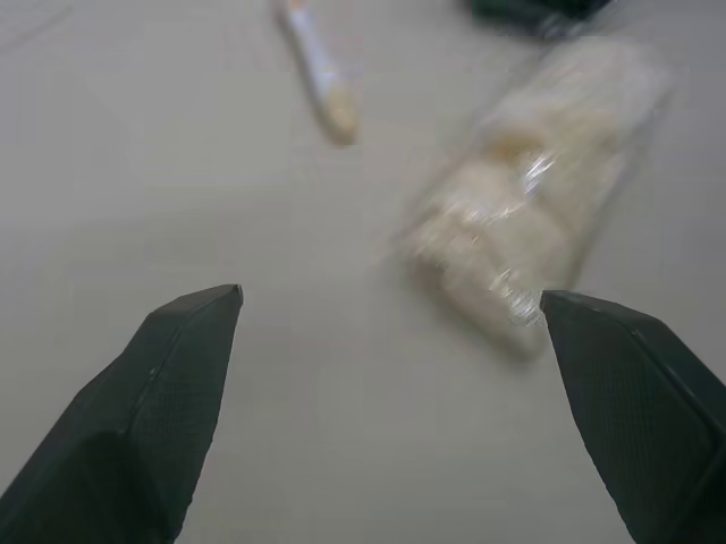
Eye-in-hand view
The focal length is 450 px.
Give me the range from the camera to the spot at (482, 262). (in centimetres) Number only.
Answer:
16.1
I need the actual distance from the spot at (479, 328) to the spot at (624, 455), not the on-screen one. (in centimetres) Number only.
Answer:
9.3
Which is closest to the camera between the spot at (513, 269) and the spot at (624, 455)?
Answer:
spot at (624, 455)
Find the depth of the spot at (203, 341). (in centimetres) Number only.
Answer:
7.8
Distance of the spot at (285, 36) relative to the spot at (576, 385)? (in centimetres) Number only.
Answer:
23.8
